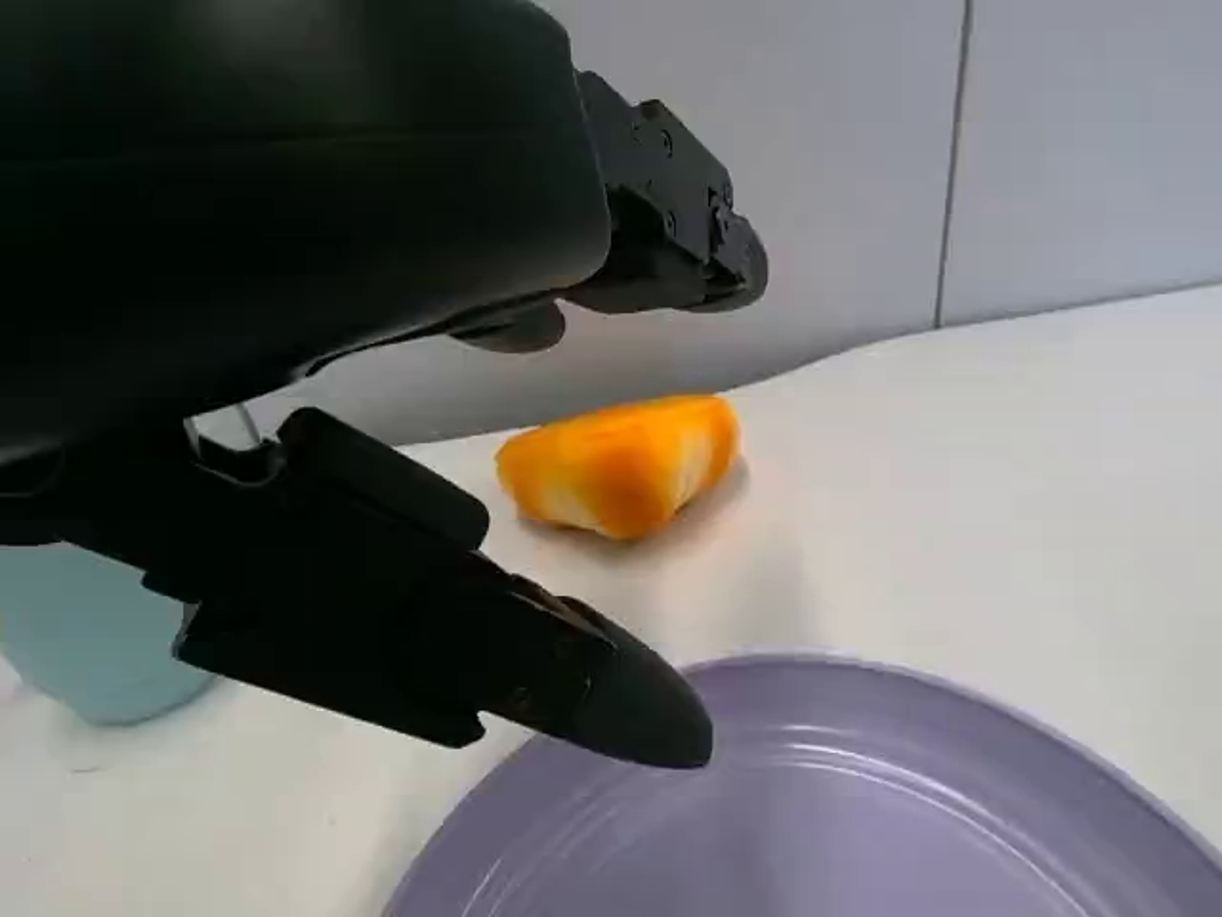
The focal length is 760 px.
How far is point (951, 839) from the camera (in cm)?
19.1
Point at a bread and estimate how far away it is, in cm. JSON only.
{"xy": [621, 461], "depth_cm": 28.5}
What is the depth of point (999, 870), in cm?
18.4
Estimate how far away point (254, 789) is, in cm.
24.9
